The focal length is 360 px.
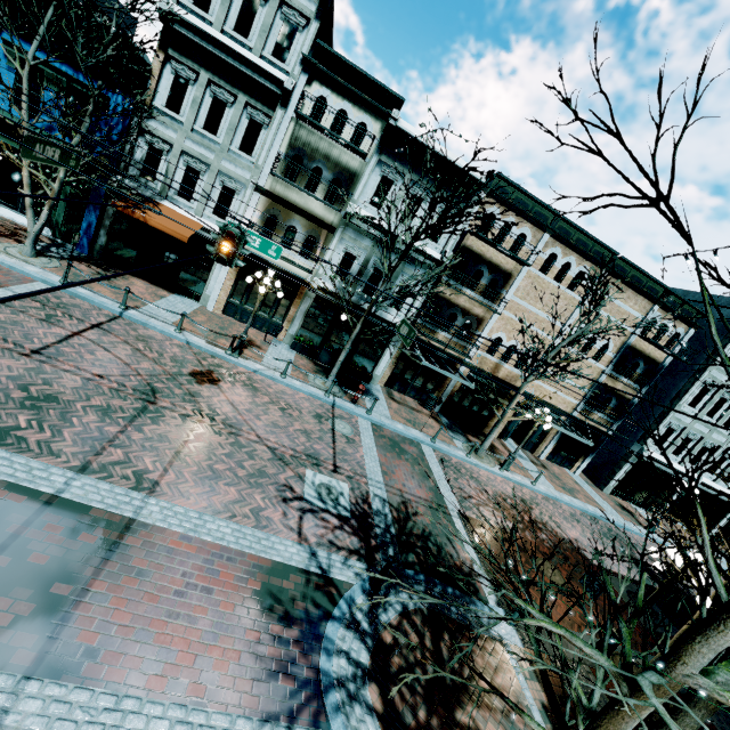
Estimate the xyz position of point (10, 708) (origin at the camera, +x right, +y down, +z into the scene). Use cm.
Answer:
(-391, 380, 403)

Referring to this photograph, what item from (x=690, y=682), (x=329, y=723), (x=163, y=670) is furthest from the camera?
(x=329, y=723)

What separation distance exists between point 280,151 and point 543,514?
19674 millimetres

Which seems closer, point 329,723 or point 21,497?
point 329,723

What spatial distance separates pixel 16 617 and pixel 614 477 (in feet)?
90.2

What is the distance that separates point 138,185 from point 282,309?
8058 mm

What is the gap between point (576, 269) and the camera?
19.2m

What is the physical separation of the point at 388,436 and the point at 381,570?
7.60m

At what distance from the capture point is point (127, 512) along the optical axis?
6.70 meters

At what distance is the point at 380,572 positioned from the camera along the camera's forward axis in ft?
25.6

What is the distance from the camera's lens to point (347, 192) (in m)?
16.9

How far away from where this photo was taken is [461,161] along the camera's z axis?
53.9ft

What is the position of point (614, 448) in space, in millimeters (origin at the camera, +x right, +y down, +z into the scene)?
(16345, 5498, 23938)

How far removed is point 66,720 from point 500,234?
1883 centimetres

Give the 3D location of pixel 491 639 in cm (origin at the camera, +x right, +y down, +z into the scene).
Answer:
(280, 609, 811)

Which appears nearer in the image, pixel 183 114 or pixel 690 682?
pixel 690 682

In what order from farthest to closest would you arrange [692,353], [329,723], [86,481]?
[692,353] > [86,481] > [329,723]

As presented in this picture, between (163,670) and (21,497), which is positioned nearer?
(163,670)

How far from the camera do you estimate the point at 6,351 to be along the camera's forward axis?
883cm

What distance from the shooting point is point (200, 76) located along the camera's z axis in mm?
15008

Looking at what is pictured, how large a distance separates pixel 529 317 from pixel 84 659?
20.7 metres

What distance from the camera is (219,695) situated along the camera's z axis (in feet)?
16.5

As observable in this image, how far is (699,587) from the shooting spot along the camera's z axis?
4543mm
